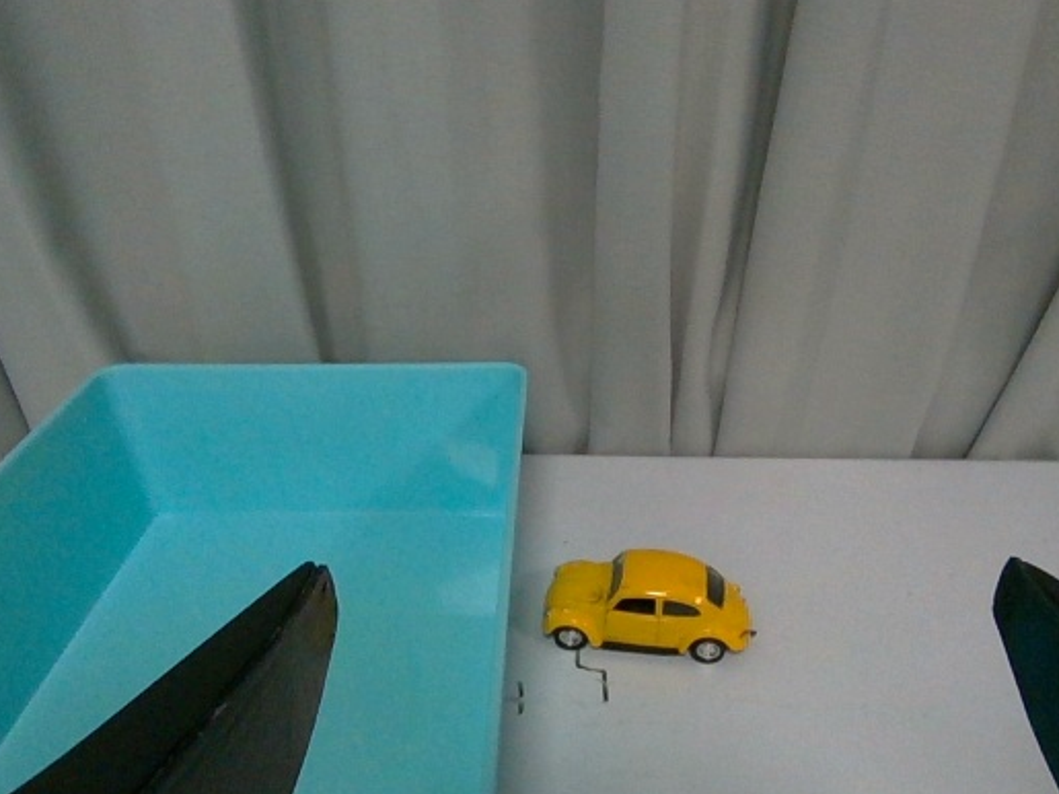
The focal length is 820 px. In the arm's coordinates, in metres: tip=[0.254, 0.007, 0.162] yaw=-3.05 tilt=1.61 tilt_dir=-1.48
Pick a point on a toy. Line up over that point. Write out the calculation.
Toy: at (652, 603)
Where the gripper would land: below the image
Error right in the image: about 0.031 m
Error up in the image: about 0.222 m
Image right, in the arm's axes = (cos(yaw), sin(yaw)) = (cos(-3.05), sin(-3.05)) = (-0.996, -0.091)
Image up, in the arm's axes = (-sin(yaw), cos(yaw)) = (0.091, -0.996)
Move = error right * image right + error up * image up = 0.031 * (-0.996, -0.091) + 0.222 * (0.091, -0.996) = (-0.011, -0.224) m
Goal = tip + move = (0.254, 0.007) + (-0.011, -0.224) = (0.243, -0.217) m
Distance to move = sqrt((-0.011)^2 + (-0.224)^2) = 0.224 m
Lined up to begin with (within 0.02 m)? 0.224 >= 0.02, so no
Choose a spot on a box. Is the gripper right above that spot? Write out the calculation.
Box: at (212, 572)
Where the gripper would land: below the image
Error right in the image: about -0.209 m
Error up in the image: about 0.283 m
Image right, in the arm's axes = (cos(yaw), sin(yaw)) = (cos(-3.05), sin(-3.05)) = (-0.996, -0.091)
Image up, in the arm's axes = (-sin(yaw), cos(yaw)) = (0.091, -0.996)
Move = error right * image right + error up * image up = -0.209 * (-0.996, -0.091) + 0.283 * (0.091, -0.996) = (0.234, -0.263) m
Goal = tip + move = (0.254, 0.007) + (0.234, -0.263) = (0.488, -0.256) m
Distance to move = sqrt(0.234^2 + (-0.263)^2) = 0.352 m
Lined up (within 0.02 m)? 0.352 >= 0.02, so no
